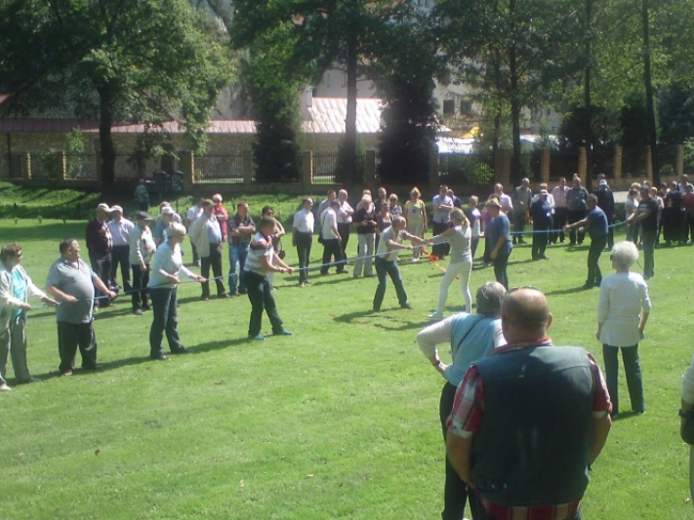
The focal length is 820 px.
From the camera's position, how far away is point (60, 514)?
21.0 feet

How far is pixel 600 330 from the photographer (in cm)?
812

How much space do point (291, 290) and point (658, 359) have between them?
28.2 ft

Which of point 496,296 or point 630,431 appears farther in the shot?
point 630,431

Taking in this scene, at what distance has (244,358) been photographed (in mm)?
11139

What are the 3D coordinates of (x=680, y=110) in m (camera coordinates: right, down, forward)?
(21.25, -9.51, 51.62)

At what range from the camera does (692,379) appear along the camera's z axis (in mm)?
5035

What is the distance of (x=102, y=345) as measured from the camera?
12.6 meters

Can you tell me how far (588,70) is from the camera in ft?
116

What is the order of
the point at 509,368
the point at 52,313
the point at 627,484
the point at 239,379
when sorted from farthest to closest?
the point at 52,313 > the point at 239,379 > the point at 627,484 > the point at 509,368

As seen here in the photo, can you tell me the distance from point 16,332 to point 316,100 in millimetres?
53948

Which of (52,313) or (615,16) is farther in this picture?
(615,16)

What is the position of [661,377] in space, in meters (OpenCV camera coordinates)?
(3.71, 1.38, 9.56)

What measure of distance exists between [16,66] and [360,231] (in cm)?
2586

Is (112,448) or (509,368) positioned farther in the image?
(112,448)

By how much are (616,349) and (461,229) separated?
205 inches

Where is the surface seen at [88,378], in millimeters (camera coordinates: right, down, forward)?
(-3354, 1532, 10630)

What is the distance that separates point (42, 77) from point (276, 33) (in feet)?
36.4

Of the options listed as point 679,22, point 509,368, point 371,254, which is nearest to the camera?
point 509,368

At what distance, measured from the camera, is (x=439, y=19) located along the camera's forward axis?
34.0 meters

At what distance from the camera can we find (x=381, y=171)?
41073 mm

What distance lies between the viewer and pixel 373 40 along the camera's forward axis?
35.3m

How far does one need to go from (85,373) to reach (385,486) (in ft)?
18.7
